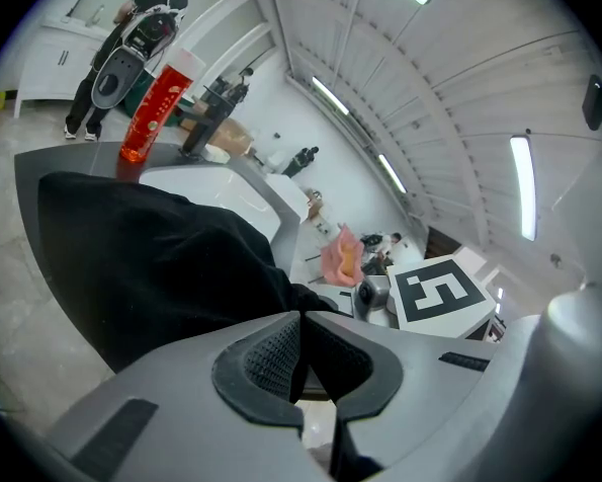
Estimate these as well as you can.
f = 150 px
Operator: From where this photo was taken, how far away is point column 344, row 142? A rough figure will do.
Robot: Around 3.88 m.
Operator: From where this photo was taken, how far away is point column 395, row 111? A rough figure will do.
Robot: Around 2.04 m.
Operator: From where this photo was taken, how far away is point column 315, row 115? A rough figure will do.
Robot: Around 3.66 m.
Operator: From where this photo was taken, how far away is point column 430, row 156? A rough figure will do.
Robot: Around 2.14 m.
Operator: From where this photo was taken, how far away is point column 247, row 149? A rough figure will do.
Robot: Around 2.53 m.
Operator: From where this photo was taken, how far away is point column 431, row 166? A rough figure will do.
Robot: Around 2.32 m.
